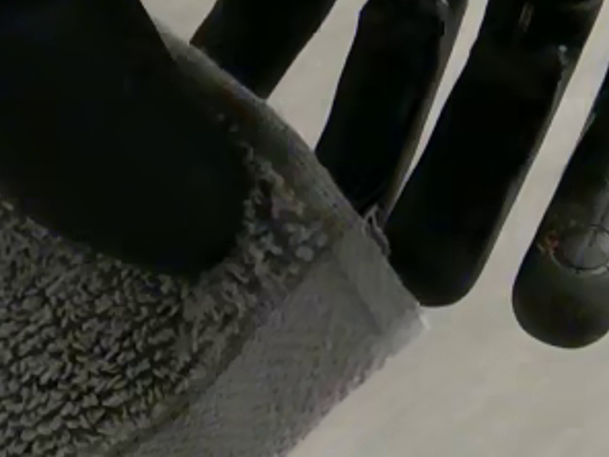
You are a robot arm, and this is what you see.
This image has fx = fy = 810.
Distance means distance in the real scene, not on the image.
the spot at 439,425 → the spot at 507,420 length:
5 cm
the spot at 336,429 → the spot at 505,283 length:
15 cm
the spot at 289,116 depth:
57 cm
